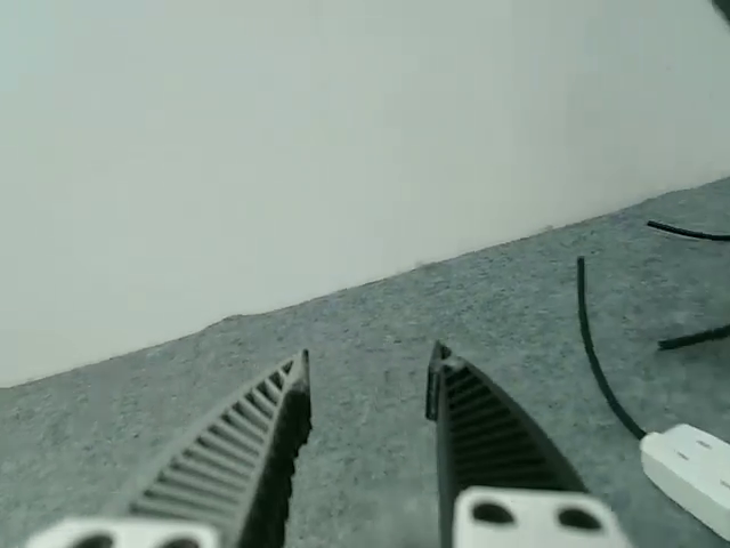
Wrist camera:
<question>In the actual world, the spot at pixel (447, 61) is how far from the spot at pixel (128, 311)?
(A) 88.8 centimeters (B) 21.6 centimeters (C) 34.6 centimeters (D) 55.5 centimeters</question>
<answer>C</answer>
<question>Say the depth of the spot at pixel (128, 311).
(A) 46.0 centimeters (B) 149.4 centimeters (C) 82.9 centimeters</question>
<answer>A</answer>
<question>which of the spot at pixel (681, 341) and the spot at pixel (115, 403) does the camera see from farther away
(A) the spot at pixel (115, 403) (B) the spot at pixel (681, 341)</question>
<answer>A</answer>
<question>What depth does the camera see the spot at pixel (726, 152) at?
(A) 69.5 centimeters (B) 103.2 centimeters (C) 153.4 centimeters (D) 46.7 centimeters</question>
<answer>D</answer>
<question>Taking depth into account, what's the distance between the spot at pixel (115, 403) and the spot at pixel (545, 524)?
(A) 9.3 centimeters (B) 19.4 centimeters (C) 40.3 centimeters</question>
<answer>C</answer>
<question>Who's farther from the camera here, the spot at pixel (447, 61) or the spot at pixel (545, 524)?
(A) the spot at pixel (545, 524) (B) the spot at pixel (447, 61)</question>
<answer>B</answer>
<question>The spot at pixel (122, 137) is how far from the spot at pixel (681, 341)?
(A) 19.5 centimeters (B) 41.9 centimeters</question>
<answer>B</answer>
